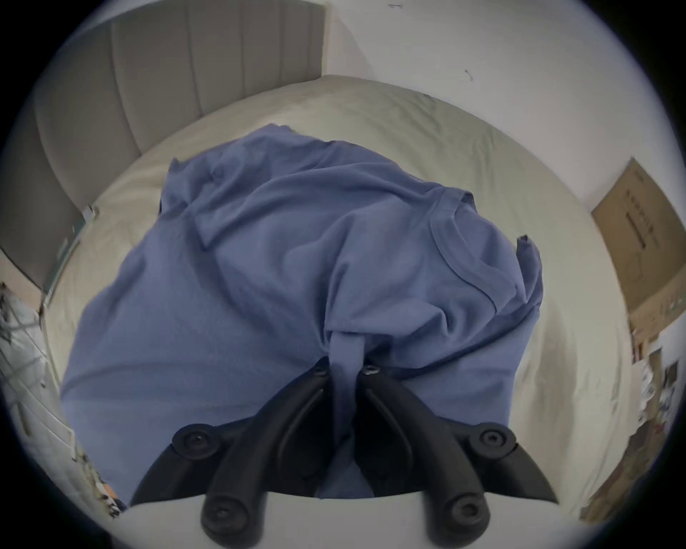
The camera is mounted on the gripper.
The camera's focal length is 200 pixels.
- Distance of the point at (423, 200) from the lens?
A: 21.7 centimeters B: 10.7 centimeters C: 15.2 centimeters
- C
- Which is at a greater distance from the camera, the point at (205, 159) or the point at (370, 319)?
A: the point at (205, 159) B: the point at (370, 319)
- A
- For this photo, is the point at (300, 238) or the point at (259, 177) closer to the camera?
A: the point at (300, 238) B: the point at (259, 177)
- A
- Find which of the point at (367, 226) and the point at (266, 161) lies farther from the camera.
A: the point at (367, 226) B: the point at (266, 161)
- B
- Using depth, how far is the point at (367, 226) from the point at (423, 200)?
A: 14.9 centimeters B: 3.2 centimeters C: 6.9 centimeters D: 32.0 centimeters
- C
